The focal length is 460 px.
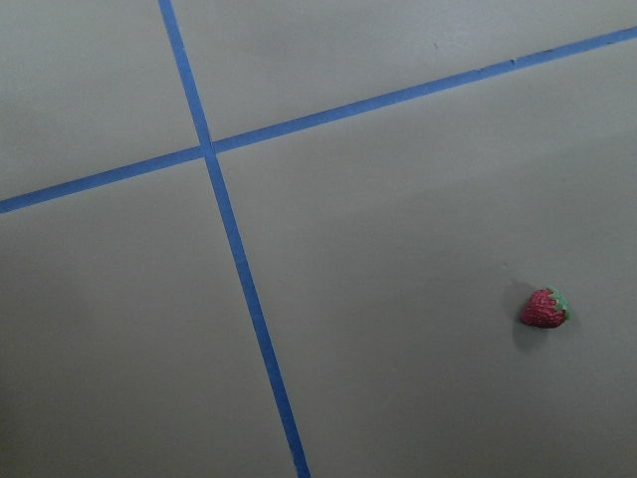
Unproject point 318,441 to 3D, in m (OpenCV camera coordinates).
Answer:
(-0.001, 0.159, 0.368)

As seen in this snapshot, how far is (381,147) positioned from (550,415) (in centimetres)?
26.1

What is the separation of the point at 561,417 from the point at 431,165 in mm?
234

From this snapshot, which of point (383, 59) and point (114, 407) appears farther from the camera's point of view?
point (383, 59)

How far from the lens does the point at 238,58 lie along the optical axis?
37.8 cm

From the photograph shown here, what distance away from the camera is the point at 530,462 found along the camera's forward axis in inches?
14.87

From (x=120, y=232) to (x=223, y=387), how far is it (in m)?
0.15

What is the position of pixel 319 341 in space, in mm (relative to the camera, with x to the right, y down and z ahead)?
(1, 80, 372)

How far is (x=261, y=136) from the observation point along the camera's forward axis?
14.83 inches

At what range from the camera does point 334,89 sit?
382mm

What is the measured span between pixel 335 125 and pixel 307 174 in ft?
0.15

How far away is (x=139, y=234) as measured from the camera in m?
0.37

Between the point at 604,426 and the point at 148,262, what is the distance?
0.40m

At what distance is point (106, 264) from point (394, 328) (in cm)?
23.5

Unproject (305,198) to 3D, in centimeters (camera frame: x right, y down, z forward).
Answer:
(-1.1, -3.5, 37.6)

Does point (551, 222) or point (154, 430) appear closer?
point (154, 430)

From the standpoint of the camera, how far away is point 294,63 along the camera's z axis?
381 millimetres

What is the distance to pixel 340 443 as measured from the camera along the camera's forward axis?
1.212 ft

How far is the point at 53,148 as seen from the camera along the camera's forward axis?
0.37m

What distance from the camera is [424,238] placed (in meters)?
0.38
